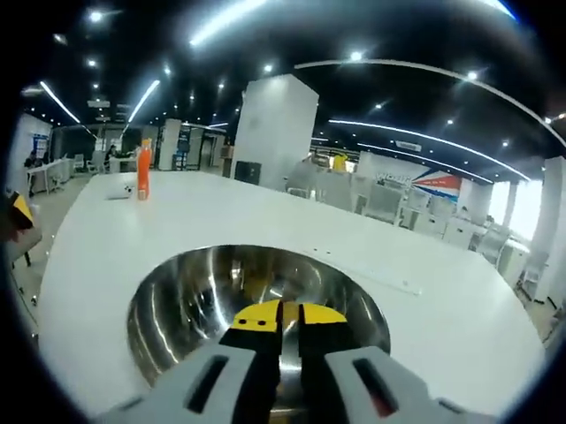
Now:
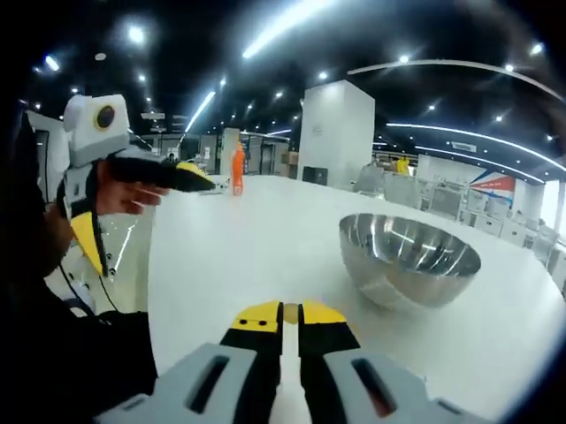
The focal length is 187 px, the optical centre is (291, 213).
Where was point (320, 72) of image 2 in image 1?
[266, 65]
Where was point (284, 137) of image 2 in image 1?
[224, 130]
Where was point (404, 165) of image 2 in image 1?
[341, 161]
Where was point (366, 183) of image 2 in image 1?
[299, 179]
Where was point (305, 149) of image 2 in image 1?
[241, 143]
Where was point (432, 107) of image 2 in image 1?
[378, 106]
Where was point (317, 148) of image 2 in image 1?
[254, 143]
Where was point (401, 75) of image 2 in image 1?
[350, 73]
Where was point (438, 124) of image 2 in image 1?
[383, 122]
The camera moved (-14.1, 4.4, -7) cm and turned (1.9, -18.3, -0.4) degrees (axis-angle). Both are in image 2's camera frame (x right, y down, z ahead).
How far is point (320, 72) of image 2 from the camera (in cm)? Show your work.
In image 1: (266, 65)
Lens distortion: too large to triangulate
Estimated depth ≈ 273.4 cm
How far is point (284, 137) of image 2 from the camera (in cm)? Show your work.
In image 1: (224, 130)
Lens distortion: too large to triangulate
Estimated depth ≈ 572.8 cm
